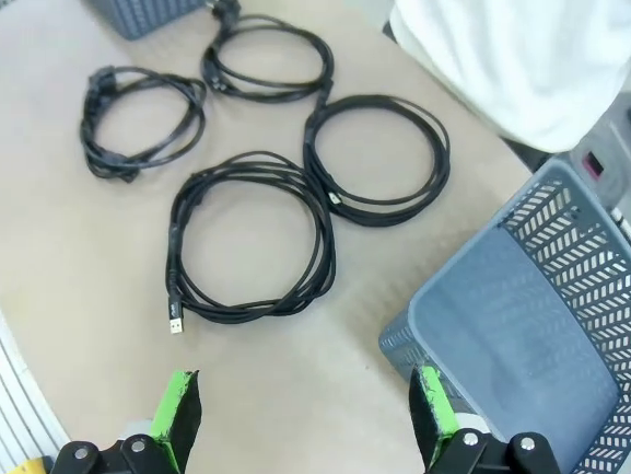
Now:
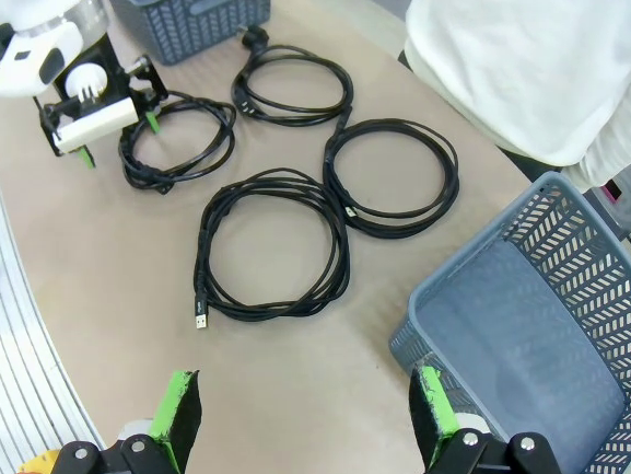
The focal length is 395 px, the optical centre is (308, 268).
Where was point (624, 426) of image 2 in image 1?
[619, 419]
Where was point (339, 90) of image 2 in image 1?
[318, 62]
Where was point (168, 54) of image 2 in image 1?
[132, 27]
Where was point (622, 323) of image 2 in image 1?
[620, 317]
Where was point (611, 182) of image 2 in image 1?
[591, 156]
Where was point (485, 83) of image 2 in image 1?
[477, 59]
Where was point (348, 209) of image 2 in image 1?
[332, 195]
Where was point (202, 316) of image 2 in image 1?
[177, 320]
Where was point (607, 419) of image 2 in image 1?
[601, 412]
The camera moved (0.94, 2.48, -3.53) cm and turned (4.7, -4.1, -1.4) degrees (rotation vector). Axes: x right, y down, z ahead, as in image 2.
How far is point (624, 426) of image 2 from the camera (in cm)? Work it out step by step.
In image 1: (619, 419)
Lens distortion: too large to triangulate
Depth: about 32.6 cm
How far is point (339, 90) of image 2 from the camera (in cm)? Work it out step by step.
In image 1: (318, 62)
Lens distortion: too large to triangulate
Depth: about 51.0 cm
